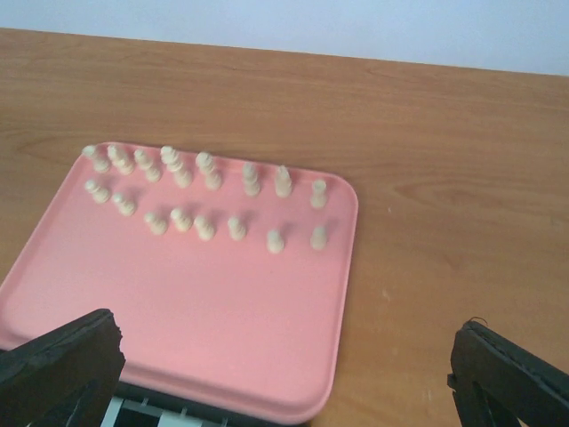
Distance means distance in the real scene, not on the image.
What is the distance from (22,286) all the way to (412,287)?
362 millimetres

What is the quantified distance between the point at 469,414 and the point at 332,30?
443mm

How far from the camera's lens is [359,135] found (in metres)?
0.39

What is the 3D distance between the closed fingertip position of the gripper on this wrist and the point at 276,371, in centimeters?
20.8

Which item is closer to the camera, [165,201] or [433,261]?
[433,261]

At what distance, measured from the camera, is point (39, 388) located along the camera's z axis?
0.07 metres

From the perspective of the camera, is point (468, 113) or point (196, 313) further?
point (468, 113)

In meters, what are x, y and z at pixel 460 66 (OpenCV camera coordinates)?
(0.223, -0.186, 0.437)

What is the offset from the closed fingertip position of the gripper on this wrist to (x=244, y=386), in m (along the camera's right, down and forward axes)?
(-0.034, 0.105, 0.181)

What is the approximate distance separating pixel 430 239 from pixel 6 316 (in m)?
0.40

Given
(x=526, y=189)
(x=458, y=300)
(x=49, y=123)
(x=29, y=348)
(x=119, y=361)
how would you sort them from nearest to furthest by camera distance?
(x=29, y=348) → (x=119, y=361) → (x=458, y=300) → (x=526, y=189) → (x=49, y=123)

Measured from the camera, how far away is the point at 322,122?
40.5 centimetres

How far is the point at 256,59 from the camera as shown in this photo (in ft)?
1.52

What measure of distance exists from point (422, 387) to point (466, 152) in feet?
0.80

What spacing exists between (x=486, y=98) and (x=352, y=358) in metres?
0.34

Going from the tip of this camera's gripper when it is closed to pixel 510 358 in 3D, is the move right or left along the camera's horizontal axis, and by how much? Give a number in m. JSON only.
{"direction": "right", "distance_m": 0.045}

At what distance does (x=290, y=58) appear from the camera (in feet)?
1.51

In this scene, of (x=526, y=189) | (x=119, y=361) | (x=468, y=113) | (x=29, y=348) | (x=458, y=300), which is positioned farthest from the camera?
(x=468, y=113)

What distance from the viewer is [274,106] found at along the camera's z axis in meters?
0.42

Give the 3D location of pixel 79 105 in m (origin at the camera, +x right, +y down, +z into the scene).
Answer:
(-0.262, -0.137, 0.440)

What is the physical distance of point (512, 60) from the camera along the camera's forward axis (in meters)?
0.42

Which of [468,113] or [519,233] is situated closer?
[519,233]

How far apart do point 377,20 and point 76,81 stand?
1.297 ft

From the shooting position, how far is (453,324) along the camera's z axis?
29.3cm

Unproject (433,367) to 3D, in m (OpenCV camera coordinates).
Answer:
(0.120, 0.125, 0.278)

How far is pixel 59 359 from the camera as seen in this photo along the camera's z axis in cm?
6.9

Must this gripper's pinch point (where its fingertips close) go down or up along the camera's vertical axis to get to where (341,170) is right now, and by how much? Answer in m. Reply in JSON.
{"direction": "up", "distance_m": 0.079}
